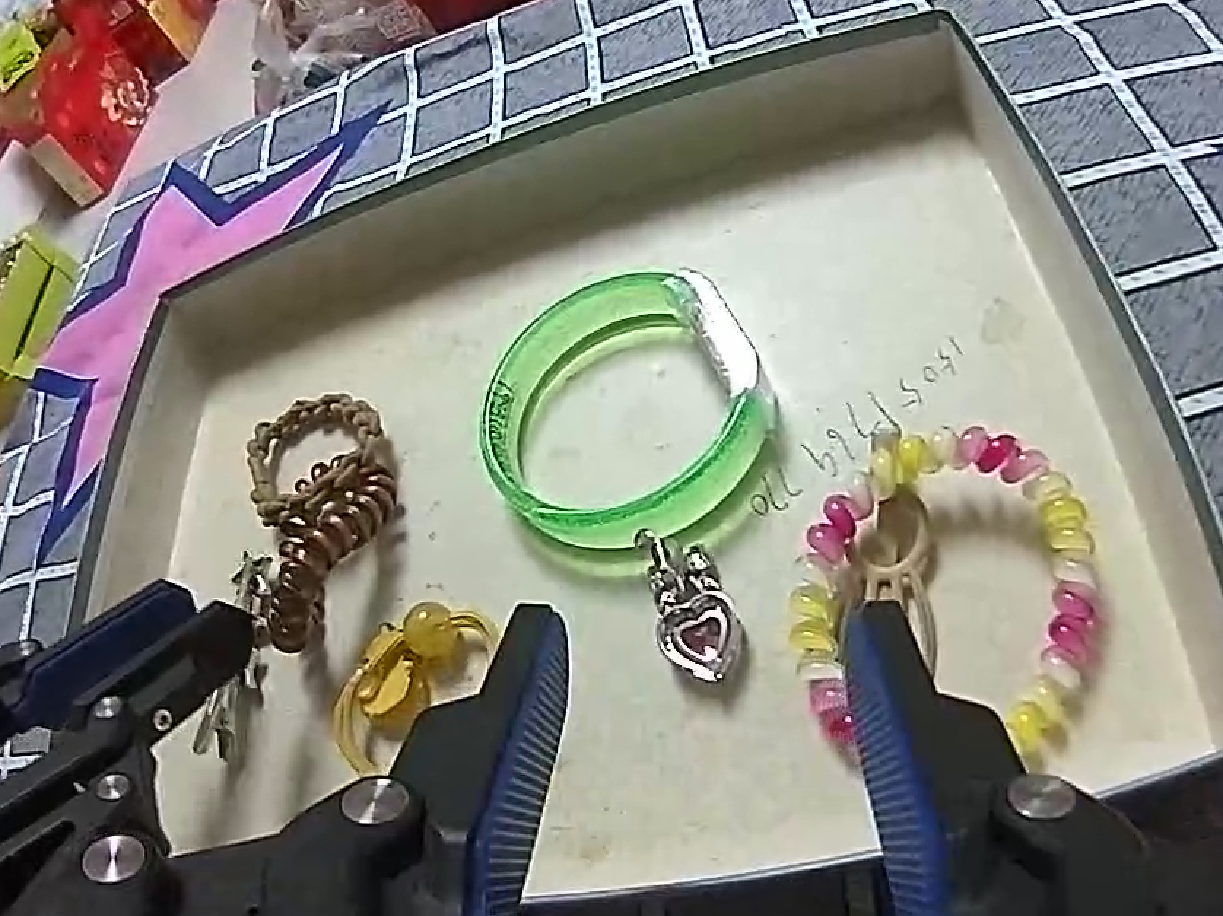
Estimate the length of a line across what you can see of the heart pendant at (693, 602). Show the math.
Physical span ≈ 3.1 cm
Edge pixels: (683, 551), (710, 686)
Apparent span = √((710 - 683)² + (686 - 551)²) = 138 px
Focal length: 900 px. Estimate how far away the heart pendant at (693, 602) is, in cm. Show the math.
Depth = focal length · physical span / apparent span = 900 · 3.1 / 138 = 20.2 cm
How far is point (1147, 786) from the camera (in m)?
0.120
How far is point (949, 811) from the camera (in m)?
0.079
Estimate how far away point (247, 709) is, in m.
0.219
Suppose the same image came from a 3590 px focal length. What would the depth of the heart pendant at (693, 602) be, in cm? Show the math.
Depth = focal length · physical span / apparent span = 3590 · 3.1 / 138 = 80.6 cm
